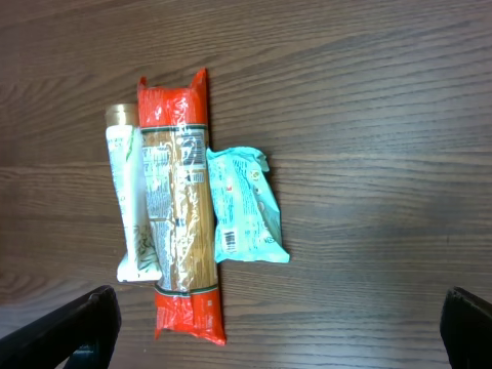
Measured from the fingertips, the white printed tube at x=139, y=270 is 32.5cm away.
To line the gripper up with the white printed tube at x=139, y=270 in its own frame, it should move 15.8cm left and 17.3cm down.
